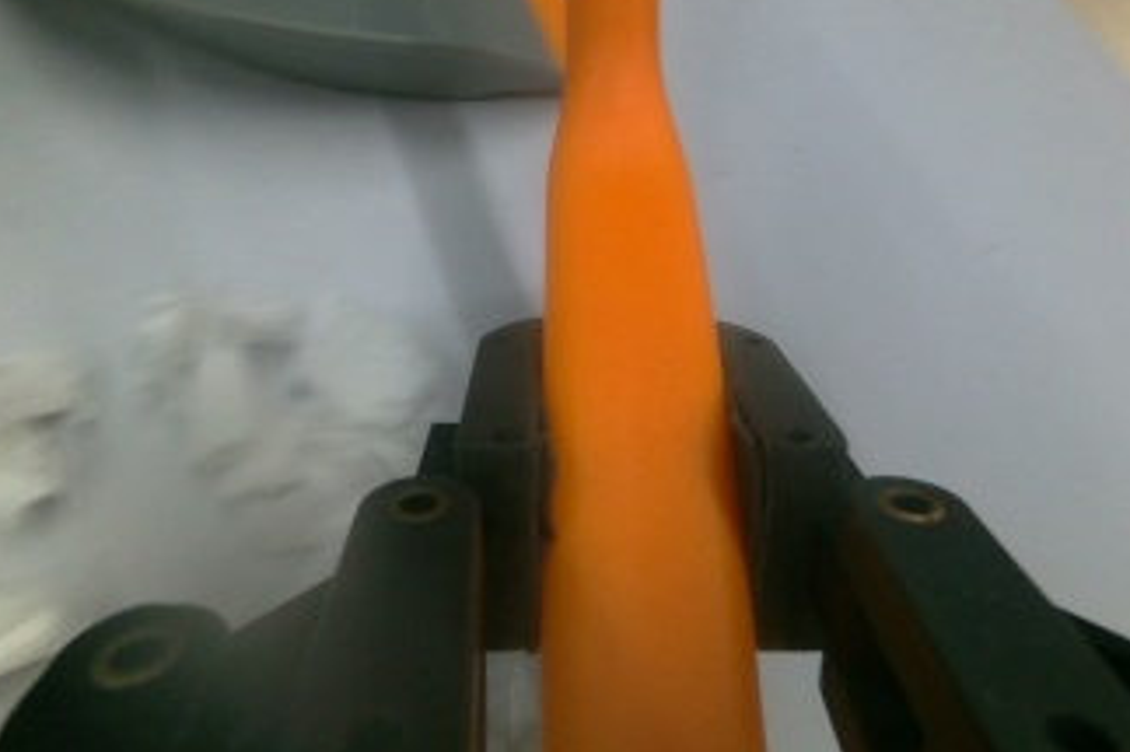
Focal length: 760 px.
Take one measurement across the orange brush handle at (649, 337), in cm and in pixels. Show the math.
Real span ≈ 2.1 cm
Opposite edges: (542, 344), (717, 334)
Span in pixels = √((717 - 542)² + (344 - 334)²) = 175 px
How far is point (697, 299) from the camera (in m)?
0.093
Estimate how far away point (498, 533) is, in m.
0.077
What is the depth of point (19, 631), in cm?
12.9
